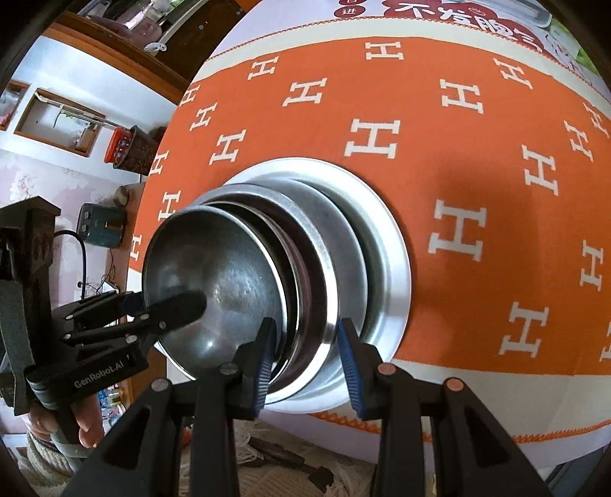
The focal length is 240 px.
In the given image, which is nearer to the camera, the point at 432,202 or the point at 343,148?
the point at 432,202

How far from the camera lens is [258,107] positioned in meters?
0.240

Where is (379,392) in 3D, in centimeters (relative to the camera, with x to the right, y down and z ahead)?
(2.5, 4.5, 7.0)

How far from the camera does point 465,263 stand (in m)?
0.150

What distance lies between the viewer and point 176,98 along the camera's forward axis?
84.4 centimetres

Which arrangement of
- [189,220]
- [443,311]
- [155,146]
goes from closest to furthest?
[189,220] < [443,311] < [155,146]

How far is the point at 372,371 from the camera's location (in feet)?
0.256

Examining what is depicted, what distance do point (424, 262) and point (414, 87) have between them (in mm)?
182

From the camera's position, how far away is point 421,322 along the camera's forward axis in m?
0.159

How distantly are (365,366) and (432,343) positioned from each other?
0.107m

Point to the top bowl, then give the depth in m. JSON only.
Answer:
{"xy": [214, 275], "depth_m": 0.152}

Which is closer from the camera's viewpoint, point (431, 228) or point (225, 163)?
point (431, 228)

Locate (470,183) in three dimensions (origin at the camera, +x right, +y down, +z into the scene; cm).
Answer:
(13.6, -6.6, 15.0)

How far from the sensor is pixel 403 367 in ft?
0.525

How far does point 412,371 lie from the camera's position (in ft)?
0.515

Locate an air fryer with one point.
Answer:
(101, 226)

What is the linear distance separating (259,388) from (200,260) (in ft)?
0.350

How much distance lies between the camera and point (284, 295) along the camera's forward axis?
0.109 metres

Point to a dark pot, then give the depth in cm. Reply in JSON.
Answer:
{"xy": [133, 149], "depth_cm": 84.2}
